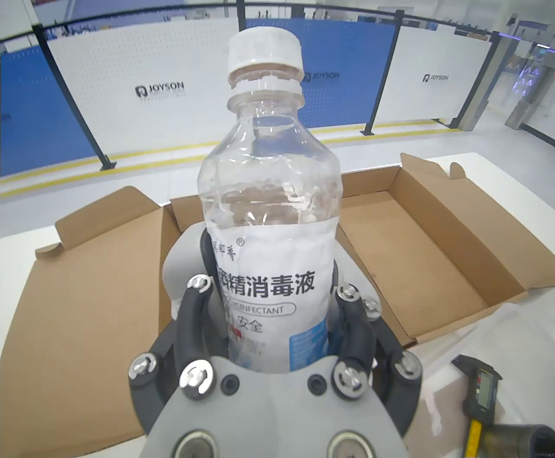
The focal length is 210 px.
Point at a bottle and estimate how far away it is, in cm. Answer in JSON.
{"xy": [270, 188], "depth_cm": 8.0}
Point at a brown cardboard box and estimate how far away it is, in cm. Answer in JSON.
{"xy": [442, 255], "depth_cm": 37.5}
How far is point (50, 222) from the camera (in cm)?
156.9
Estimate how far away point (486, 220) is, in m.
0.386
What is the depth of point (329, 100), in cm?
215.6
